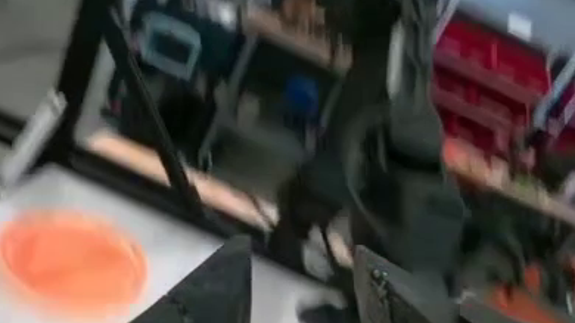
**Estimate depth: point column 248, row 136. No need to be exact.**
300cm

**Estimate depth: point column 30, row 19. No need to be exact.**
371cm

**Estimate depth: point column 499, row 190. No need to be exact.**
292cm

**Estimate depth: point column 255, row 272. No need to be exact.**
64cm

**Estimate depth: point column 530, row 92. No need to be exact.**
393cm

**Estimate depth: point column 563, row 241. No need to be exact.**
328cm

